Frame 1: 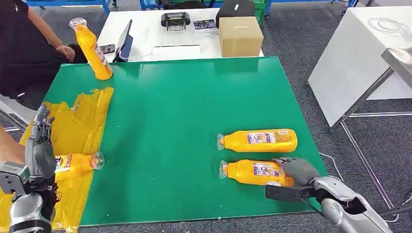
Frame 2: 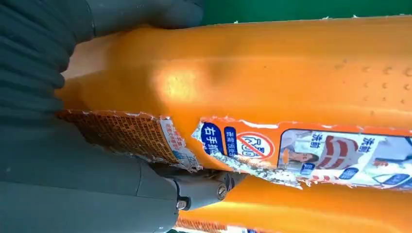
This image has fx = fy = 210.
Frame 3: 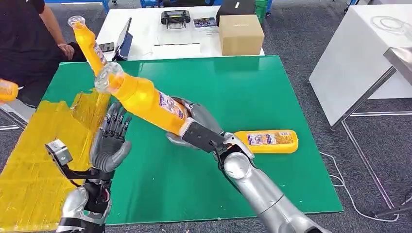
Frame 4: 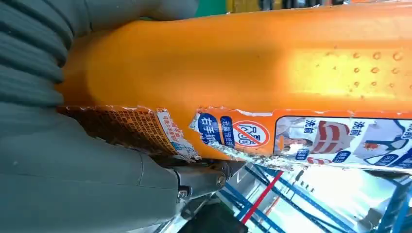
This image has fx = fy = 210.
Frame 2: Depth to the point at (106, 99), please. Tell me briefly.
Its depth is about 10.4 centimeters.

